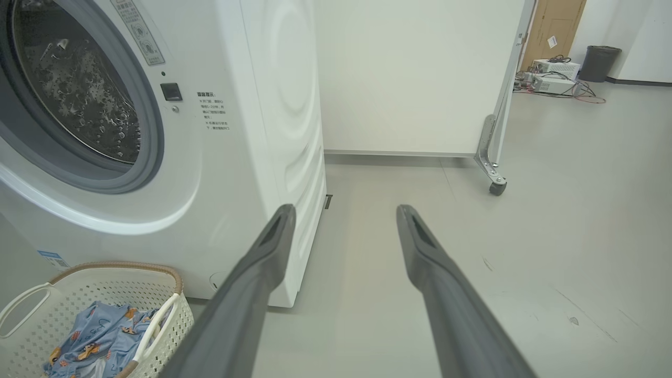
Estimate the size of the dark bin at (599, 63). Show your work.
Real size: about 28.5 cm
Edge pixels: (594, 81), (605, 46)
Apparent size = sqrt((605 - 594)^2 + (81 - 46)^2) = 37 px
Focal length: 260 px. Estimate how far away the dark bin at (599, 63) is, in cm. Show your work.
Distance = focal length * real size / apparent size = 260 * 28.5 / 37 = 200.3 cm
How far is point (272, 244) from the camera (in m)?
0.083
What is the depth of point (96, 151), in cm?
46.5
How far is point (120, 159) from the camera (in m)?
0.456
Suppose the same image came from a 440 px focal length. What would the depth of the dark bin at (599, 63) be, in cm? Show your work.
Distance = focal length * real size / apparent size = 440 * 28.5 / 37 = 338.9 cm
